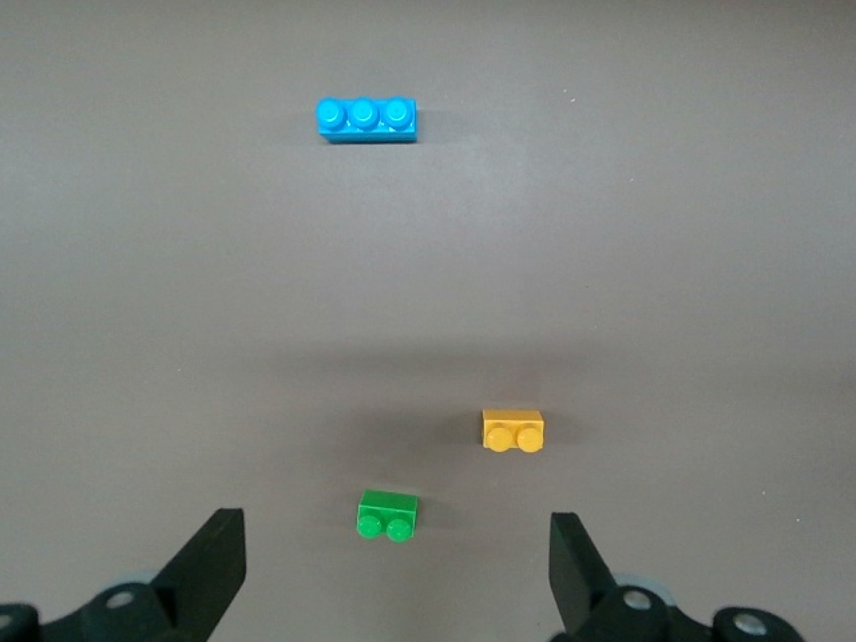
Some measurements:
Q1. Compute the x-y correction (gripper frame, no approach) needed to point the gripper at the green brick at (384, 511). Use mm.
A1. left by 42 millimeters, down by 172 millimeters

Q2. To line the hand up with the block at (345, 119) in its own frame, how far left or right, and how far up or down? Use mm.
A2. left by 73 millimeters, up by 231 millimeters

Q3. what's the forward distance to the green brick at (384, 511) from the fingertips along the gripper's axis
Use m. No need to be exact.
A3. 0.38 meters

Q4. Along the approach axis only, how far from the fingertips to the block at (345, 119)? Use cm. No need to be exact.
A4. 35 centimeters

